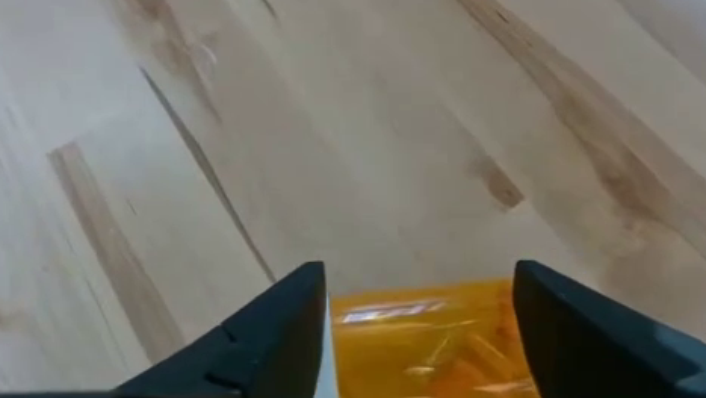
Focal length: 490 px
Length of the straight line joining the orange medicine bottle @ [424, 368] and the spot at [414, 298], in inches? about 0.8 inches
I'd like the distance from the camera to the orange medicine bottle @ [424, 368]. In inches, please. about 5.6 inches
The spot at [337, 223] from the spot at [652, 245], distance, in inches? about 4.2 inches
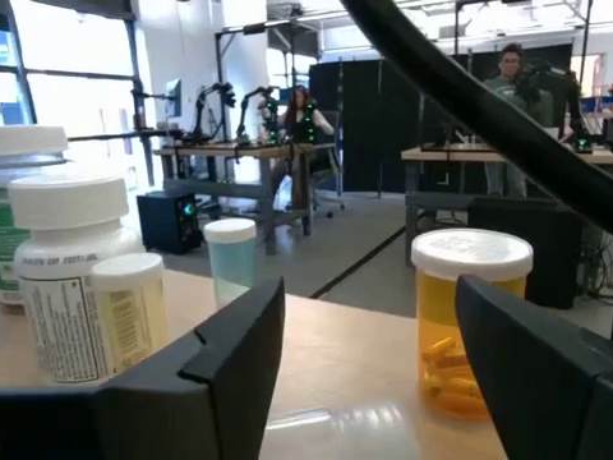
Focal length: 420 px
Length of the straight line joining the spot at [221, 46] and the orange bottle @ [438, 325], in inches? about 179.8 inches
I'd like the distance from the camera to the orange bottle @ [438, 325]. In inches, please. about 6.2 inches
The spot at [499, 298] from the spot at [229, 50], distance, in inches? about 181.6 inches
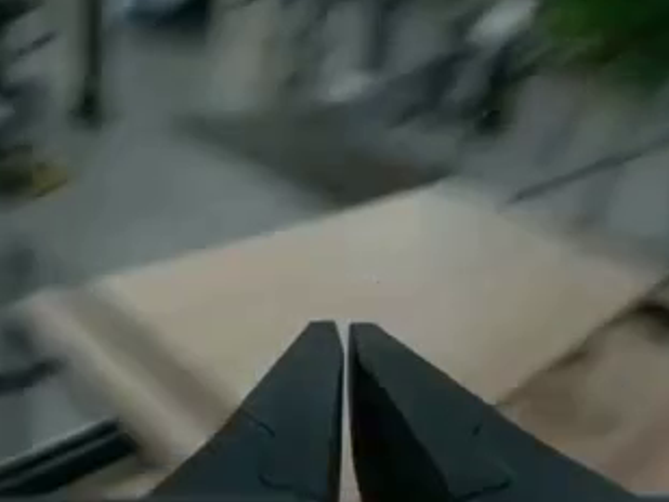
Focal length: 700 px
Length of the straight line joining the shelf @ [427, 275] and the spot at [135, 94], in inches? about 143.7 inches
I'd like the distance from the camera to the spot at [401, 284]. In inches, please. about 14.8 inches
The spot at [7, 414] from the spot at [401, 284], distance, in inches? about 58.8 inches
